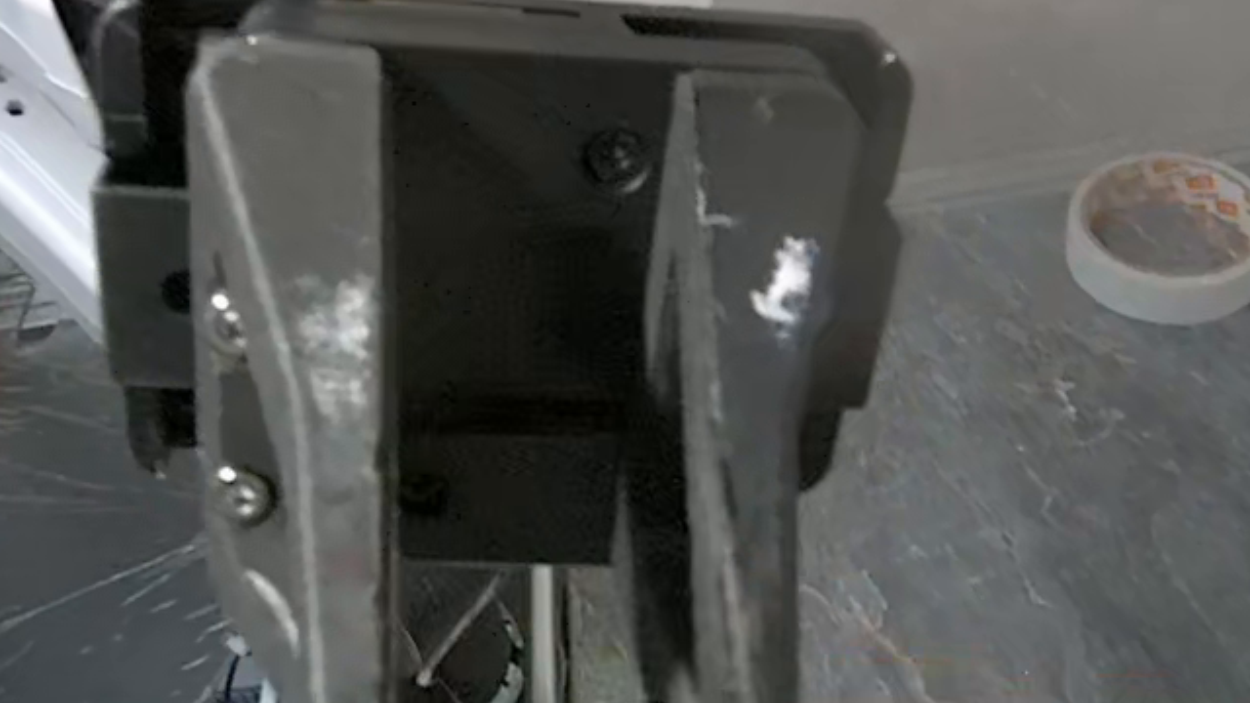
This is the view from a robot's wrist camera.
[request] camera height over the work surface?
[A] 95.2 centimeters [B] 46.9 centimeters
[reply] B
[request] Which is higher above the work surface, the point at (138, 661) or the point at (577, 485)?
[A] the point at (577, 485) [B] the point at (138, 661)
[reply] A
